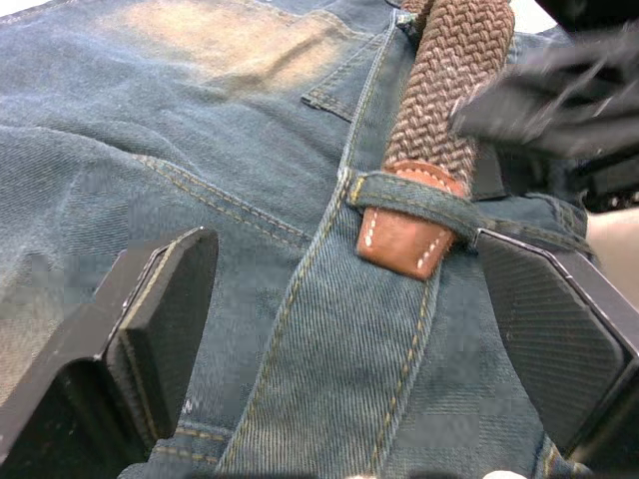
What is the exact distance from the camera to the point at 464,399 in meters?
0.126

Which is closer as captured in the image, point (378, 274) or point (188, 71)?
point (378, 274)

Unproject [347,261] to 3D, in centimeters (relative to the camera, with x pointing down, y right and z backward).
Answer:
(0.8, 1.0, -13.9)

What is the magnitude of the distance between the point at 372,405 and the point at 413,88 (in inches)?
4.93

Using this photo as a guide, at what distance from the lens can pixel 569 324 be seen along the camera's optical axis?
0.067m

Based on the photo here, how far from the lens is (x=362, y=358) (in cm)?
12.3

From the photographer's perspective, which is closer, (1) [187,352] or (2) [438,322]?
(1) [187,352]

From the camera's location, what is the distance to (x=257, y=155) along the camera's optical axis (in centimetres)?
17.2

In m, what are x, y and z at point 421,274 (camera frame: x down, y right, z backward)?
(0.013, 0.035, -0.134)

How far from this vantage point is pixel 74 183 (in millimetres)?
140

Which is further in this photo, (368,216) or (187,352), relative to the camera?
(368,216)

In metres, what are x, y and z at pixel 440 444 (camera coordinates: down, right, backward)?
(0.063, 0.037, -0.118)

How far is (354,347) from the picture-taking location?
0.124 m

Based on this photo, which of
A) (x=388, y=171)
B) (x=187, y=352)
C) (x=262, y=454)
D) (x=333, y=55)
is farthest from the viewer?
(x=333, y=55)

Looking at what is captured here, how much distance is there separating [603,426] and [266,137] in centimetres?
15.7

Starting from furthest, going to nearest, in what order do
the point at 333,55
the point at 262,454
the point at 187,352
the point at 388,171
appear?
the point at 333,55 → the point at 388,171 → the point at 262,454 → the point at 187,352

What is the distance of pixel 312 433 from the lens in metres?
0.116

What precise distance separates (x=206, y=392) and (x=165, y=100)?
13.0 cm

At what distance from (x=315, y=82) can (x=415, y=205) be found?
10.3 cm

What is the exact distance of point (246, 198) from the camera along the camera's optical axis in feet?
0.515

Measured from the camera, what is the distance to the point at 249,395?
0.398 feet

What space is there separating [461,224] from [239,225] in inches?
3.20

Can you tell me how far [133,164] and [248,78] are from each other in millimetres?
80
